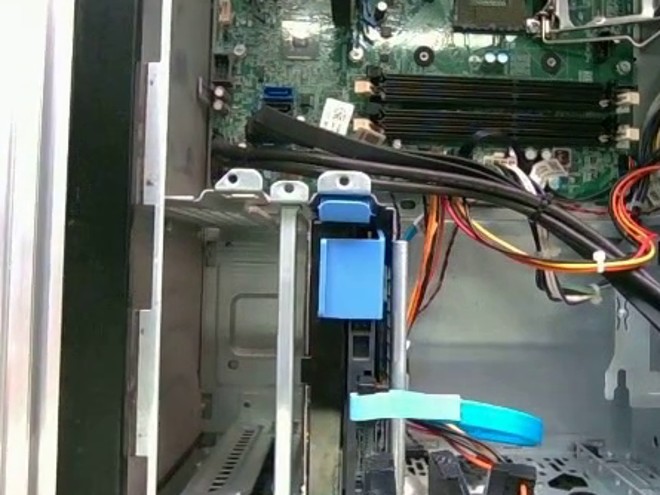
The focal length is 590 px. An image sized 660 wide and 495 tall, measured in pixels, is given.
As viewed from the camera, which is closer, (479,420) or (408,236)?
(479,420)

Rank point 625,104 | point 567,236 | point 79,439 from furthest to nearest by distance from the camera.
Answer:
1. point 625,104
2. point 567,236
3. point 79,439

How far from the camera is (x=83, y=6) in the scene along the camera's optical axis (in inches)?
7.09

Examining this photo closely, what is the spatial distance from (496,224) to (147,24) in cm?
23.1

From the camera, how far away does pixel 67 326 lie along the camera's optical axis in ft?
0.58

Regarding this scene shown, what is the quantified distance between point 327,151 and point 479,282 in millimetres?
138

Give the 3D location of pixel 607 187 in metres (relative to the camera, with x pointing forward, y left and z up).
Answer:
(0.324, -0.159, 0.035)

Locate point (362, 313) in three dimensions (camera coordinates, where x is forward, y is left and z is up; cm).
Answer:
(19.1, -1.1, -2.1)

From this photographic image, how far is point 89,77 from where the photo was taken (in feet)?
0.59

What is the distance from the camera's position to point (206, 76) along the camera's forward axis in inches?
13.12

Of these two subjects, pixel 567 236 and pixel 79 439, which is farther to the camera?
pixel 567 236

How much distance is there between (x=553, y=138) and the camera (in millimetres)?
325

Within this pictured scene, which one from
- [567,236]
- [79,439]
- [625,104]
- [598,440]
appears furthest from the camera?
[598,440]

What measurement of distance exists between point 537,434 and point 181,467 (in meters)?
0.16

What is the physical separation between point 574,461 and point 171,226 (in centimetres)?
25.4

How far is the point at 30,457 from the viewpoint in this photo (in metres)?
0.35

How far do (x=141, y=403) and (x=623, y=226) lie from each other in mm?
236

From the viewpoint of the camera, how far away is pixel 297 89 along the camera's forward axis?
33.4 centimetres

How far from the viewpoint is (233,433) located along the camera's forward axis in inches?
12.48

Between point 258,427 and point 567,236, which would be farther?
point 258,427

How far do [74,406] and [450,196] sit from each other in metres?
0.17

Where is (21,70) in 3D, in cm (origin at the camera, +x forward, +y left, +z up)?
(35.9, 18.2, 10.5)

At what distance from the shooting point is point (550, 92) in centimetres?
32.7
